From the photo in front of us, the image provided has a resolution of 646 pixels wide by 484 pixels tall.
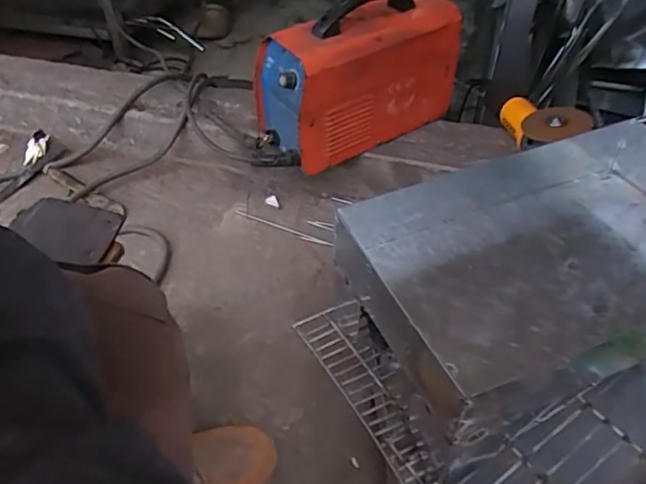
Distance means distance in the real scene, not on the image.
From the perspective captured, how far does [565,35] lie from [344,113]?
3.741ft

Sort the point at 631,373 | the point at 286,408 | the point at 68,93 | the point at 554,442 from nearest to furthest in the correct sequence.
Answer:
1. the point at 554,442
2. the point at 631,373
3. the point at 286,408
4. the point at 68,93

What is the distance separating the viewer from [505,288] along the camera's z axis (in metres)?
0.54

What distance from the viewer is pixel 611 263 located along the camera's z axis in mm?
563

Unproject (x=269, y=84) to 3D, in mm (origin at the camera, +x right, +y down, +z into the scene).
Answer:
(-87, -255, 890)

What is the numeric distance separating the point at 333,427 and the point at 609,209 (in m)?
0.42

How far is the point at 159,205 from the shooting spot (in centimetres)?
105.2

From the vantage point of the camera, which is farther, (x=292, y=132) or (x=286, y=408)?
(x=292, y=132)

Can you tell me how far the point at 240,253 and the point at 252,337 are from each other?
18.5cm

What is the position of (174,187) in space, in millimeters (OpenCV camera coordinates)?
(-289, -107, 1066)

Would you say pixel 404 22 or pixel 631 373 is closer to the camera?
pixel 631 373

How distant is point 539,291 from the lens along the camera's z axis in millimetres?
537

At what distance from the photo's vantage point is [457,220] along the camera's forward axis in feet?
1.98

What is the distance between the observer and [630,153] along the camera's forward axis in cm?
64.7

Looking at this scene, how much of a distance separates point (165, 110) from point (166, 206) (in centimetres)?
18.9

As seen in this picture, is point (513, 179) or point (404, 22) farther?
point (404, 22)

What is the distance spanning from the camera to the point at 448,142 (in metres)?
1.00

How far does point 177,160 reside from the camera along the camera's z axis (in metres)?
1.10

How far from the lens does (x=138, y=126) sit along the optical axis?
1075 mm

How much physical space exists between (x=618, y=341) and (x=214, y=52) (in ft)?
6.24

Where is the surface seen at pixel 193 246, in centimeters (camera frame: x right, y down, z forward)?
(-23.5, 0.8, 99.9)

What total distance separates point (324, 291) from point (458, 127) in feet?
1.31

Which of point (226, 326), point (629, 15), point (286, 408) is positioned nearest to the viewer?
point (286, 408)
